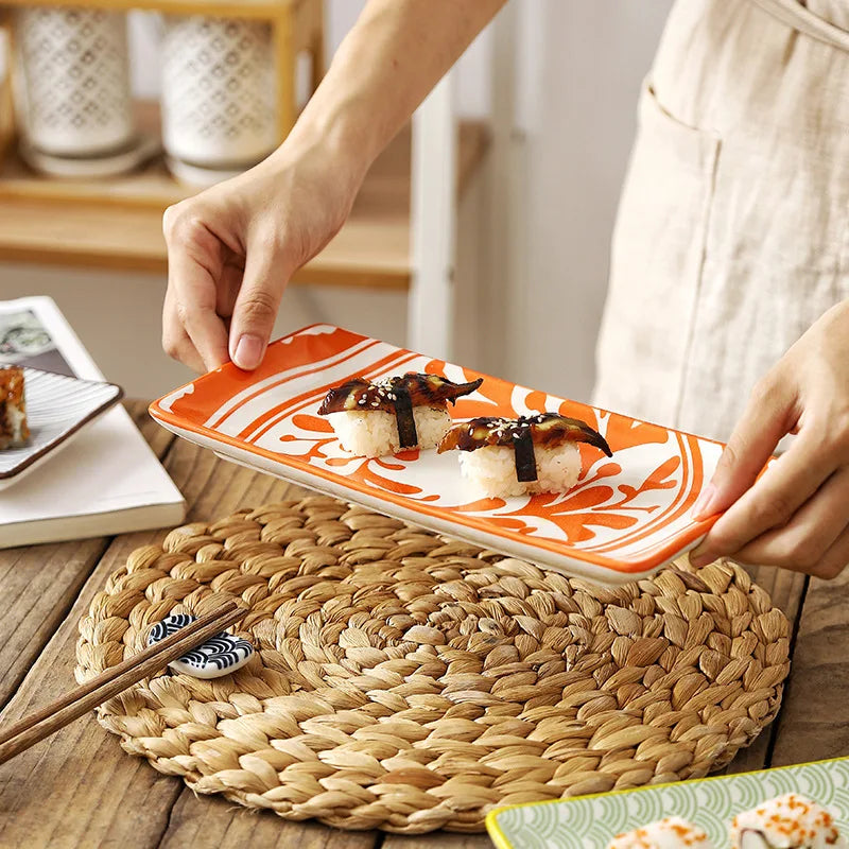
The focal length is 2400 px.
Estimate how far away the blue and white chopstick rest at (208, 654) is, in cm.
116.5
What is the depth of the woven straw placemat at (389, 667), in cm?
117.5
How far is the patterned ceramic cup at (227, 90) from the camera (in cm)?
198.9
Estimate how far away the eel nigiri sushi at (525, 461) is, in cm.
121.0
